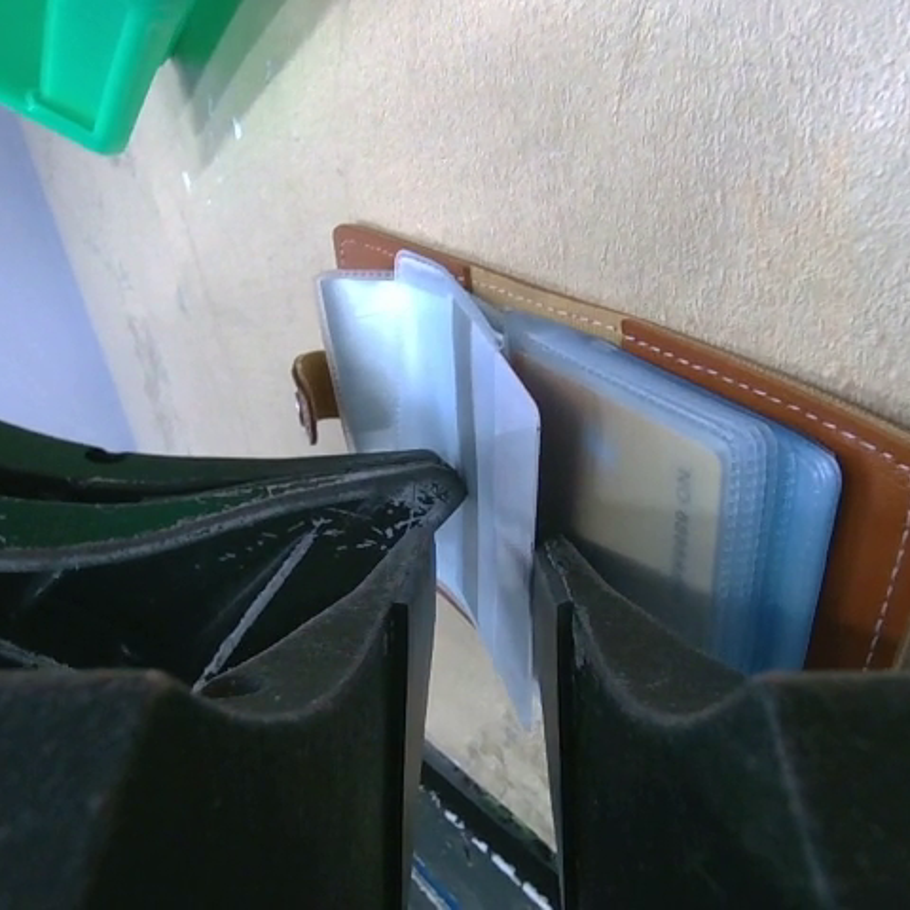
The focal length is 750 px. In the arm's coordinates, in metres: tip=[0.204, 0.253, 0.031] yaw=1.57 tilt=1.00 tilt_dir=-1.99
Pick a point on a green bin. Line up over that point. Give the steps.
Green bin: at (74, 65)
Where the gripper would land: (511, 532)
Gap right in the picture ≈ -0.165 m
Gap up in the picture ≈ 0.081 m
Picture right, in the arm's axes = (cos(yaw), sin(yaw)) = (cos(1.57), sin(1.57)) = (0.001, 1.000)
Picture up, in the arm's axes = (-sin(yaw), cos(yaw)) = (-1.000, 0.001)
Move = gap right × picture right + gap up × picture up = -0.165 × (0.001, 1.000) + 0.081 × (-1.000, 0.001) = (-0.081, -0.165) m
Target = tip + move = (0.204, 0.253) + (-0.081, -0.165) = (0.123, 0.088) m
Distance to move = √((-0.081)² + (-0.165)²) = 0.184 m
Lined up before moving (within 0.02 m)? 0.184 ≥ 0.02, so no
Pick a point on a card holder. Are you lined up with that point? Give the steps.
Card holder: at (897, 478)
Where the gripper would land: (511, 532)
Gap right in the picture ≈ 0.066 m
Gap up in the picture ≈ 0.043 m
Picture right, in the arm's axes = (cos(yaw), sin(yaw)) = (cos(1.57), sin(1.57)) = (0.001, 1.000)
Picture up, in the arm's axes = (-sin(yaw), cos(yaw)) = (-1.000, 0.001)
Move = gap right × picture right + gap up × picture up = 0.066 × (0.001, 1.000) + 0.043 × (-1.000, 0.001) = (-0.043, 0.066) m
Target = tip + move = (0.204, 0.253) + (-0.043, 0.066) = (0.161, 0.319) m
Distance to move = √((-0.043)² + 0.066²) = 0.079 m
Lined up (within 0.02 m)? 0.079 ≥ 0.02, so no
